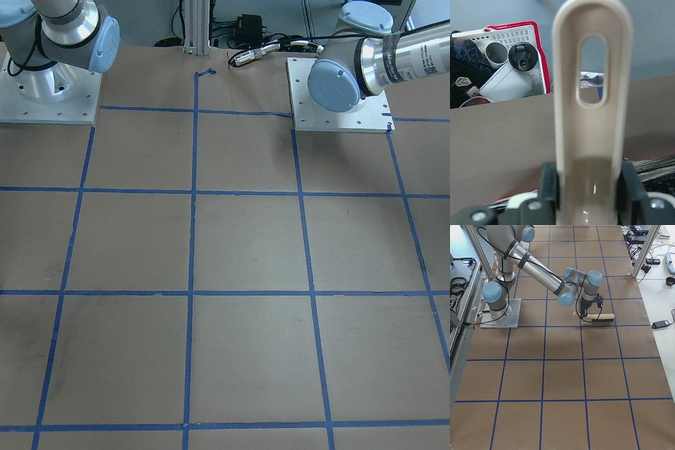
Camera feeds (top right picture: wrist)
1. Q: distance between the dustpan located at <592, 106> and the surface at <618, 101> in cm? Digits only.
1.4
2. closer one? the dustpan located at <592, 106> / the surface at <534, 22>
dustpan located at <592, 106>
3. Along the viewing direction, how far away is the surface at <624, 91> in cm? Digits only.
13.1
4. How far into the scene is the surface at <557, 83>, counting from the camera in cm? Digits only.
13.4
